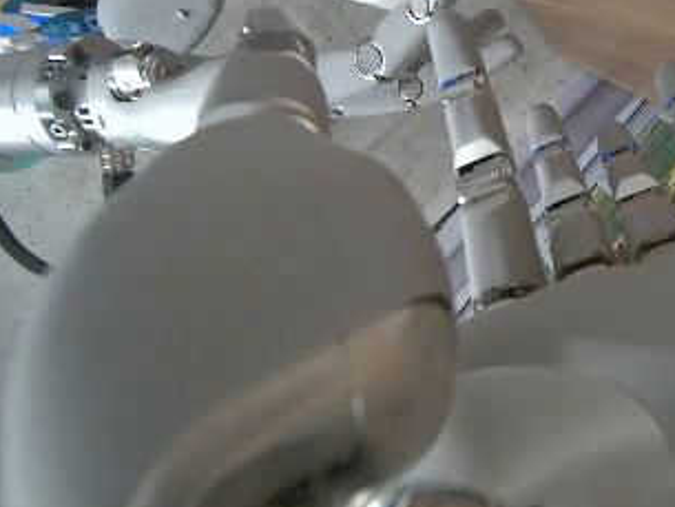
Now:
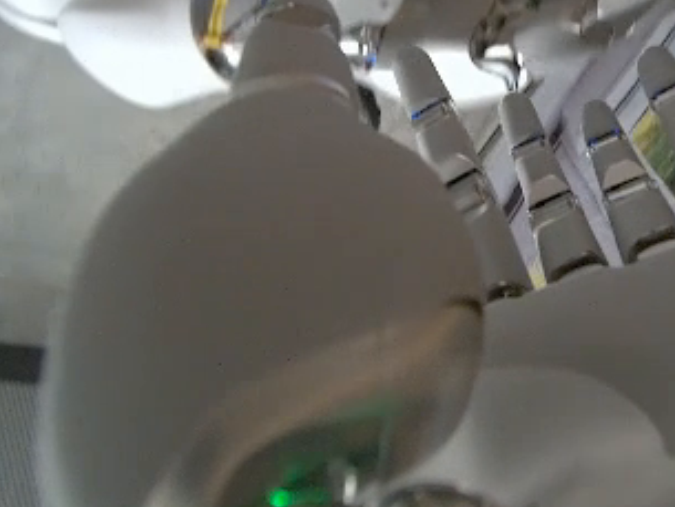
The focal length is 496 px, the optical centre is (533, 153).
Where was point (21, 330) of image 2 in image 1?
out of view
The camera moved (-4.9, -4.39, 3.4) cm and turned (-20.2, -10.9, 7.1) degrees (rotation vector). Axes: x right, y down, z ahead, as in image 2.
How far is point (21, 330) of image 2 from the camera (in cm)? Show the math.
Match in image 1: out of view, so can't triangulate
Depth ≈ 104.1 cm
